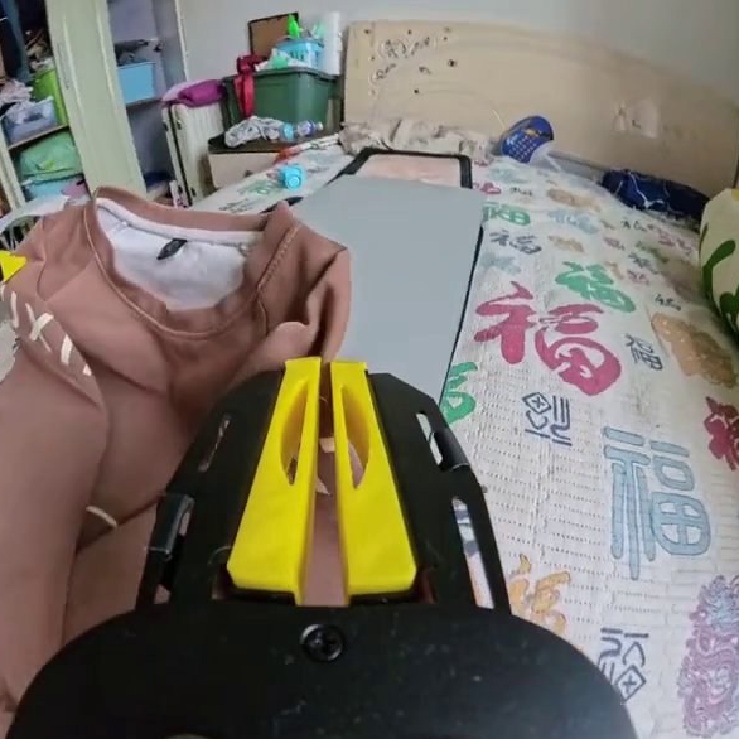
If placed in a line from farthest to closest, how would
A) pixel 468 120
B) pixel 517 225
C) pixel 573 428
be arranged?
pixel 468 120, pixel 517 225, pixel 573 428

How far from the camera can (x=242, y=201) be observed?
42.09 inches

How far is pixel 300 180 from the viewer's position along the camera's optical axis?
1.155m

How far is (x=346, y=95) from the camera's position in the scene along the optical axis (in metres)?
1.839

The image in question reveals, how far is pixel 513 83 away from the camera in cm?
151.3

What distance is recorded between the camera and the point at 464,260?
2.406ft

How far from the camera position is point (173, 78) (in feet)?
6.828

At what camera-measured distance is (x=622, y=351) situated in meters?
0.542

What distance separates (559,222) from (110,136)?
3.054m

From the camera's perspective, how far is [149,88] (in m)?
2.095

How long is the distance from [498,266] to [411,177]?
2.441 feet

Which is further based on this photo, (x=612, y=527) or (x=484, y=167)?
(x=484, y=167)

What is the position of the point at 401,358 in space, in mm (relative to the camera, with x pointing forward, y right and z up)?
(498, 45, 15)

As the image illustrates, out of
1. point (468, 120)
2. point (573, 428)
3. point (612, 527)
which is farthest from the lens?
point (468, 120)

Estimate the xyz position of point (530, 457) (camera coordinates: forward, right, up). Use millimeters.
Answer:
(392, 192, -102)

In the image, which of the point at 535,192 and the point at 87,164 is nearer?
the point at 535,192

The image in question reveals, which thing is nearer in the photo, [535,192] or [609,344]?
[609,344]

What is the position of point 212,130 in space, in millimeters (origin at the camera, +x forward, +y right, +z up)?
(1969, -1047, 1670)

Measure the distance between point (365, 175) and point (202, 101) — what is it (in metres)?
1.565

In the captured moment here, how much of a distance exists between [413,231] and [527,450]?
2.064 feet

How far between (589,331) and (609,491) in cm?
32.0

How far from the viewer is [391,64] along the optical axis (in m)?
1.662

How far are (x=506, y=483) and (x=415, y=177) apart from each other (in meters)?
1.235
